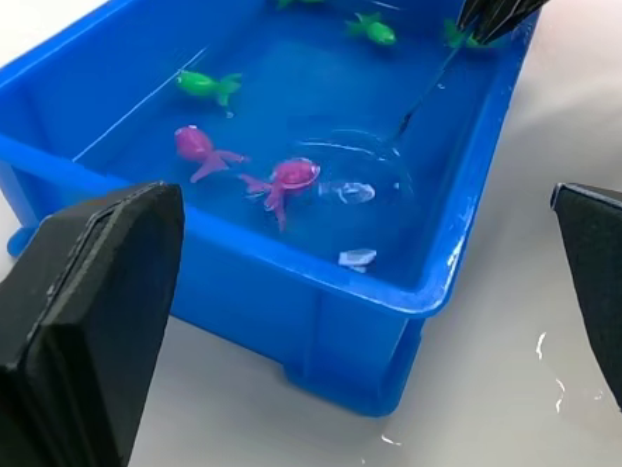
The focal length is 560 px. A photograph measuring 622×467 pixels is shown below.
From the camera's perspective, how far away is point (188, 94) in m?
0.310

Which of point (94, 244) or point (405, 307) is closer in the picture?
point (94, 244)

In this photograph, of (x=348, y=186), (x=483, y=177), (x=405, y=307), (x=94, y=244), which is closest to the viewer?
(x=94, y=244)

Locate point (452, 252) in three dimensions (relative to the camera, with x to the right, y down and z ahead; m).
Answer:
(0.047, 0.006, 0.183)

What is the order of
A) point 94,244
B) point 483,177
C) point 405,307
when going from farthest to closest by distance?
point 483,177, point 405,307, point 94,244

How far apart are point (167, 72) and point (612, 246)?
0.874 feet

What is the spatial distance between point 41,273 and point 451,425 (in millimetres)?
191

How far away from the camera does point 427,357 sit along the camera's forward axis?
0.234 meters

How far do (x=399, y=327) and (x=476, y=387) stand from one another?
7.7 centimetres

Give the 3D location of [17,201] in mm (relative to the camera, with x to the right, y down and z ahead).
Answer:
(-114, -12, 217)

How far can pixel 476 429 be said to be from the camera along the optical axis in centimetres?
21.8

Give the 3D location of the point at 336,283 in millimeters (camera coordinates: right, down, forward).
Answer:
(7, 15, 165)

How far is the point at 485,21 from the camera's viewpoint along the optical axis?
294 millimetres

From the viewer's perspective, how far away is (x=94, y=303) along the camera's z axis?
0.202ft

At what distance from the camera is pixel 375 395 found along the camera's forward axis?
0.214 m

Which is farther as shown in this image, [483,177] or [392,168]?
[392,168]

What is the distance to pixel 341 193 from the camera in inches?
10.73

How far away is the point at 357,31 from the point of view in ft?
1.234

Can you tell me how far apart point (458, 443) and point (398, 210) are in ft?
0.361

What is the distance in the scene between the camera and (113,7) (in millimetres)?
251

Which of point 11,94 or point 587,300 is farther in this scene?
point 11,94

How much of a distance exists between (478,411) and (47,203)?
18.8cm

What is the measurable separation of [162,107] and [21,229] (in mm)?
99
